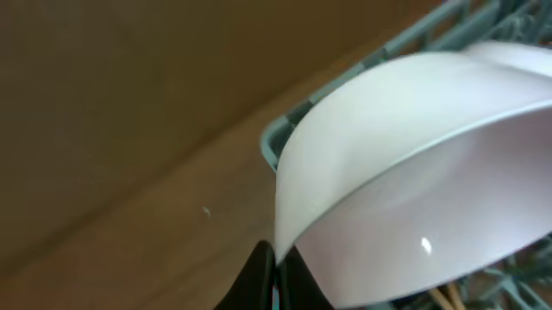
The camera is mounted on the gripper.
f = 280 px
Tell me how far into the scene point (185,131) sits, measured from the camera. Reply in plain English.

Seen from the camera, point (185,131) lies at a depth of 39.8 centimeters.

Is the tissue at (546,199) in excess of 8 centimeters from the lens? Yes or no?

I don't see a tissue.

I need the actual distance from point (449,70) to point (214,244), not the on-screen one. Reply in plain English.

The real-world distance between point (449,70) and point (214,244) is approximately 33.0 centimeters.

